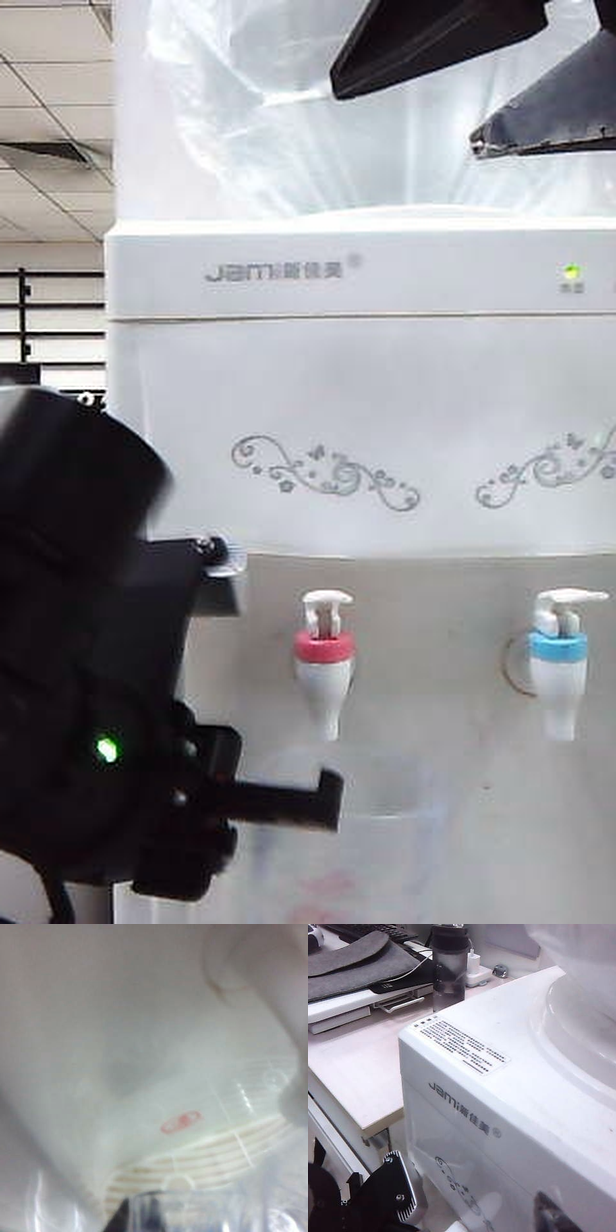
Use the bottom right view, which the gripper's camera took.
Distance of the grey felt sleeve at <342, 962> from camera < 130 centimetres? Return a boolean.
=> true
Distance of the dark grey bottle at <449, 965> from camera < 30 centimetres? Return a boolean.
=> false
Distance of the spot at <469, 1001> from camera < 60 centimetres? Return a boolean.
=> true
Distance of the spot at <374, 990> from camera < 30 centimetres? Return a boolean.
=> false
